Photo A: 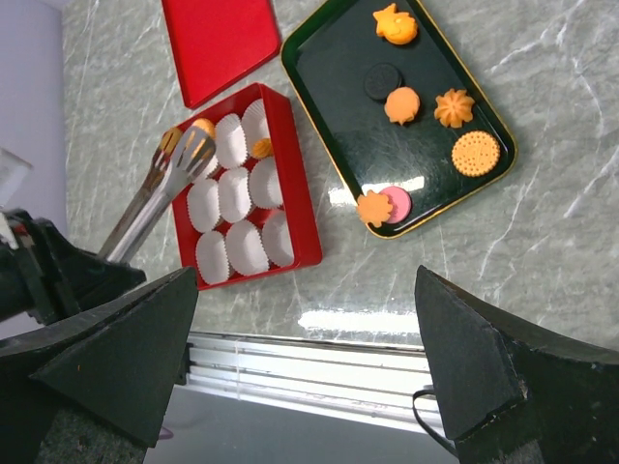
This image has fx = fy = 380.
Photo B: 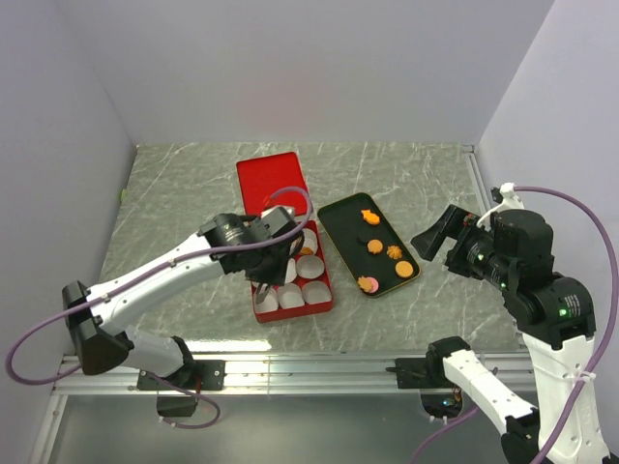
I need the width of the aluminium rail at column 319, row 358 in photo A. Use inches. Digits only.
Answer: 3.8
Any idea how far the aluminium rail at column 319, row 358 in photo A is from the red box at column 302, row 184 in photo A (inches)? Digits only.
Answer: 9.3
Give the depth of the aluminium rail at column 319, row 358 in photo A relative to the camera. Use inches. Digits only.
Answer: 20.1
